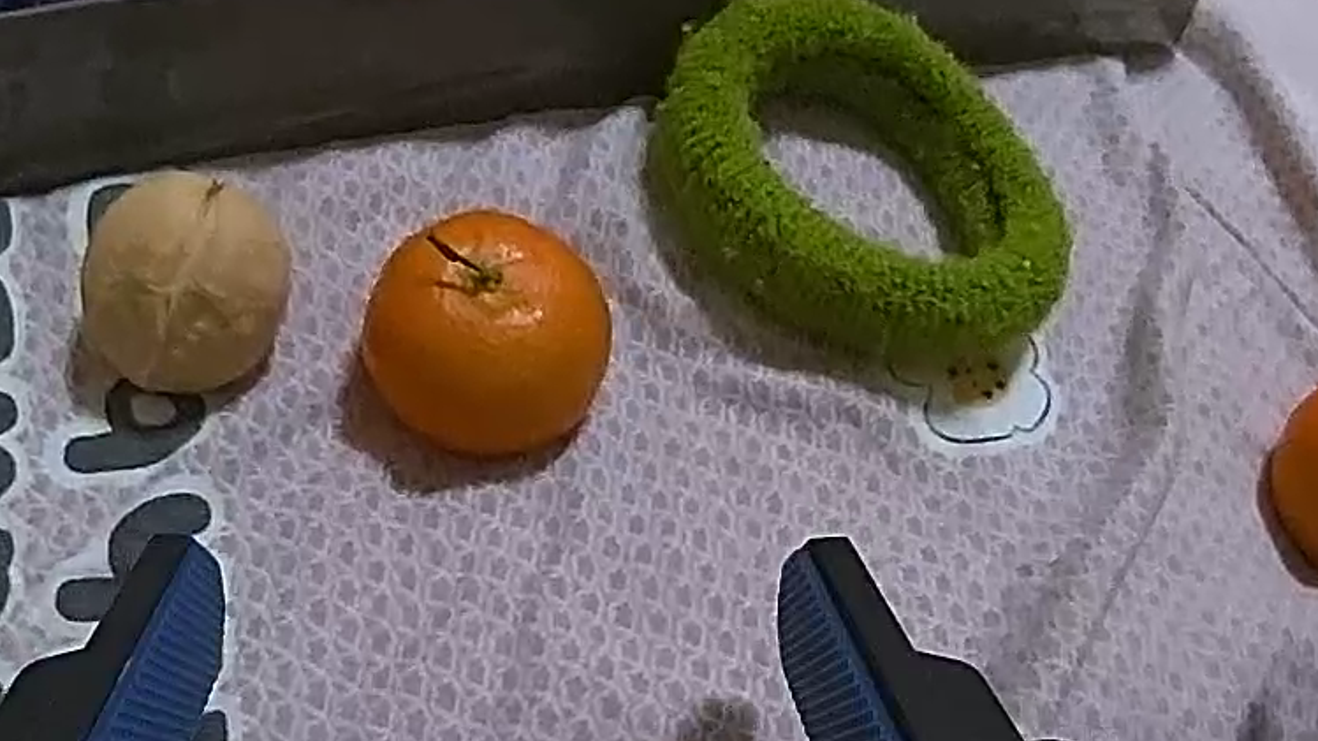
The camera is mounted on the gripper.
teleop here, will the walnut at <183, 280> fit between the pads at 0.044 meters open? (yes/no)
yes
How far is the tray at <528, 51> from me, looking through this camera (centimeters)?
20.2
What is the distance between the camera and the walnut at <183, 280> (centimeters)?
15.3
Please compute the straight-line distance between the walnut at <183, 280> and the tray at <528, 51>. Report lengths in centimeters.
8.3
